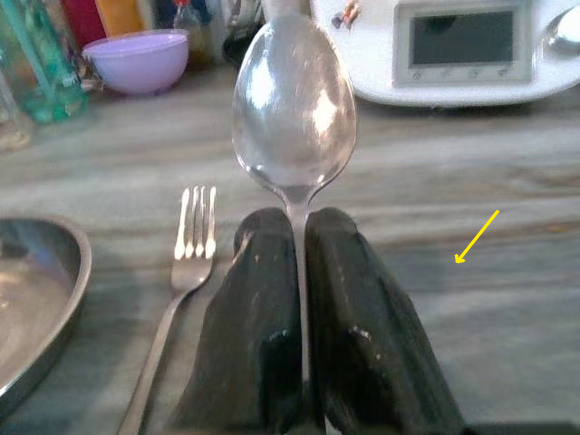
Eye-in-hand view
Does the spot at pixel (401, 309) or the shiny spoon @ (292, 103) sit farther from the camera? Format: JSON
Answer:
{"estimate": "shiny spoon @ (292, 103)"}
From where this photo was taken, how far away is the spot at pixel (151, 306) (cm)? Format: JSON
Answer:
{"estimate_cm": 18.7}
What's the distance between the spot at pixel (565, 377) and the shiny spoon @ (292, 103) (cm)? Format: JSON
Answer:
{"estimate_cm": 14.5}
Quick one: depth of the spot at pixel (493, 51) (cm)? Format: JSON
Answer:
{"estimate_cm": 33.3}
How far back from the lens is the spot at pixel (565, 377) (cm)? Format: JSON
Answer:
{"estimate_cm": 14.0}
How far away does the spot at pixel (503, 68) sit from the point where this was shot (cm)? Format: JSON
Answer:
{"estimate_cm": 33.0}
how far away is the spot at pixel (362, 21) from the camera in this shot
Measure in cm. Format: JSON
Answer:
{"estimate_cm": 36.2}
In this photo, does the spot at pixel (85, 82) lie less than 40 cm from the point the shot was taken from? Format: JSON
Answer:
{"estimate": false}
